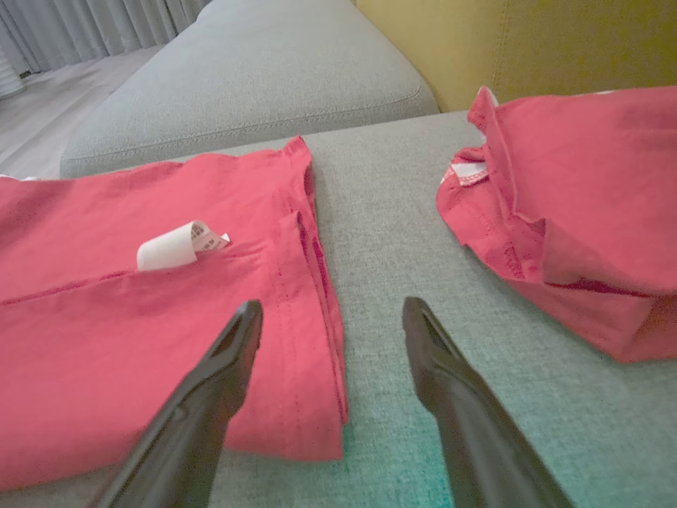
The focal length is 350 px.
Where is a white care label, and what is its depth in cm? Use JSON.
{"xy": [179, 246], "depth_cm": 15.3}
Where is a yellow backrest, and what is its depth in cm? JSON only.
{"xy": [546, 42], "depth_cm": 36.5}
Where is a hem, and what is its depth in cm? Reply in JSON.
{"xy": [319, 280], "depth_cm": 14.9}
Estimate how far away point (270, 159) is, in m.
0.255
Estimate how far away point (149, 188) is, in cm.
24.4
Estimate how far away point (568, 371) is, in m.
0.121
